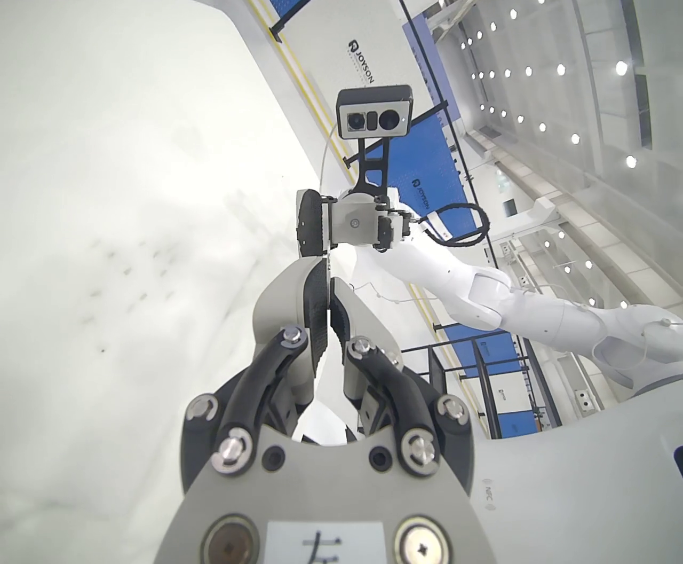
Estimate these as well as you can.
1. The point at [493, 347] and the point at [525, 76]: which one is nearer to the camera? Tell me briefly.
The point at [493, 347], by the look of it.
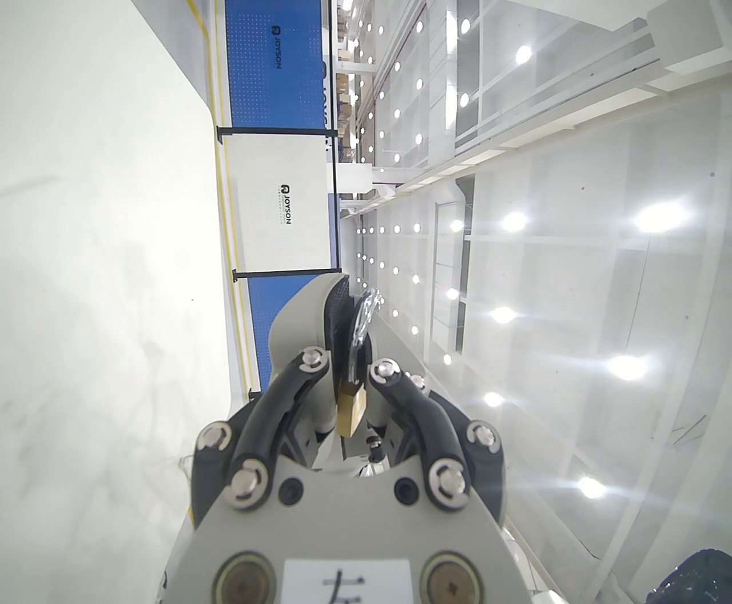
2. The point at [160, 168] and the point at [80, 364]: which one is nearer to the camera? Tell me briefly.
The point at [80, 364], by the look of it.
